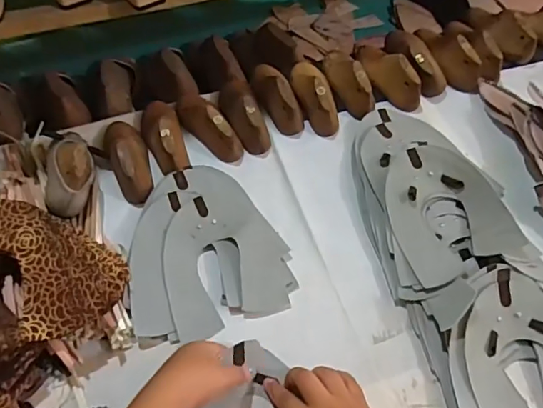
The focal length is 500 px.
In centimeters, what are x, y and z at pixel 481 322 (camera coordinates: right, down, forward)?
(21.1, 11.9, 50.1)

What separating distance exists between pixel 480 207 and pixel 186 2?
1.647 feet

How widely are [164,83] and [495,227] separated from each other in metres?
0.564

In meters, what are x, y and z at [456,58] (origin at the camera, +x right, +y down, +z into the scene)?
(0.271, -0.212, 0.727)

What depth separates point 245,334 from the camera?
1.752 ft

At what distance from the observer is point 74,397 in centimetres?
50.2

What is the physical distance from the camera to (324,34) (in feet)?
3.396

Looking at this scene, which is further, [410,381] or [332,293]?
[332,293]

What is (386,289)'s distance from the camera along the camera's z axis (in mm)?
559

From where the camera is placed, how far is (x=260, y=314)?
0.544m

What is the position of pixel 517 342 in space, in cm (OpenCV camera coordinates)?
(25.4, 14.3, 51.3)

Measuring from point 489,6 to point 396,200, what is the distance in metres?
0.729

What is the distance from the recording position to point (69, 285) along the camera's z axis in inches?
19.39

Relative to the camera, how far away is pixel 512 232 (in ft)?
1.801

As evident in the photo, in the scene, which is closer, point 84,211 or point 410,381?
point 410,381

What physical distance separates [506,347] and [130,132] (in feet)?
1.711

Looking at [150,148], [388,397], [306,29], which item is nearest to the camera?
[388,397]

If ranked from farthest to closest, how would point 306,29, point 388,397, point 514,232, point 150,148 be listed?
point 306,29
point 150,148
point 514,232
point 388,397

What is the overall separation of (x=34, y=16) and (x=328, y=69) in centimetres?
41.9

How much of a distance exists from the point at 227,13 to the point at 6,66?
49.4cm

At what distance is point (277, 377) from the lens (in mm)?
502

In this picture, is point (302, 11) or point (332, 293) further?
point (302, 11)

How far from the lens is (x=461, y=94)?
2.397 ft
